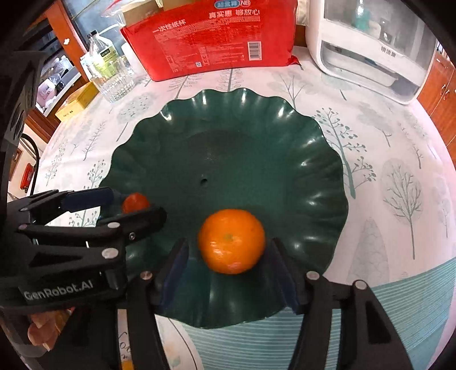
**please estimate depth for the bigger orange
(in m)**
0.104 metres

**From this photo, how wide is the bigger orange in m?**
0.046 metres

